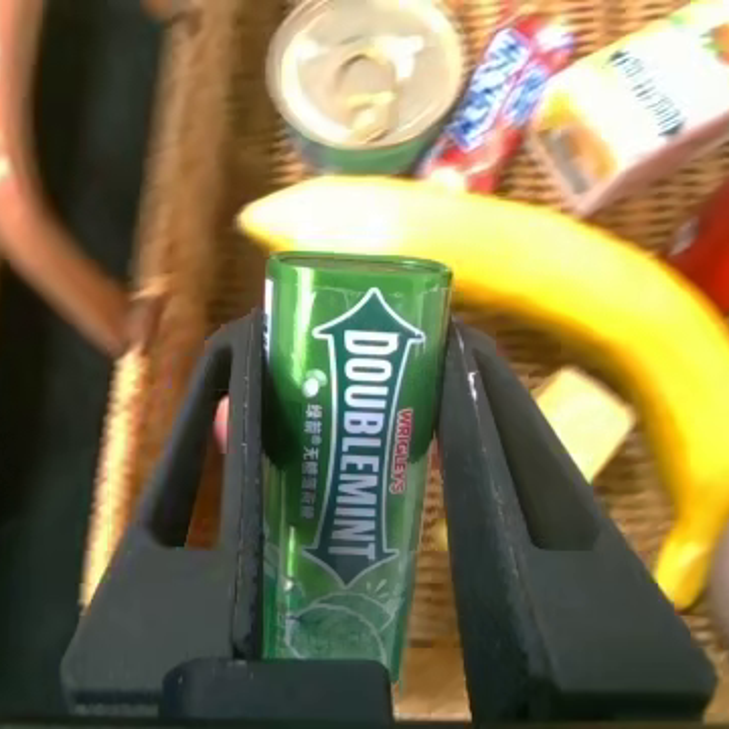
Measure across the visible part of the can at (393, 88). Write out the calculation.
Actual size: about 6.7 cm
Opposite edges: (268, 88), (462, 88)
Size in the image = 462 - 268 = 194 px
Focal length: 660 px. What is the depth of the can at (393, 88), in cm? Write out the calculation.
Depth = focal length * actual size / size in the image = 660 * 6.7 / 194 = 22.8 cm
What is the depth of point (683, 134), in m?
0.209
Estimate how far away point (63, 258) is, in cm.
15.4
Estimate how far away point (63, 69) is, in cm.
28.4
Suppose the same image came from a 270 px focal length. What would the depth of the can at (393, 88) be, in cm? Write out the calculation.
Depth = focal length * actual size / size in the image = 270 * 6.7 / 194 = 9.3 cm
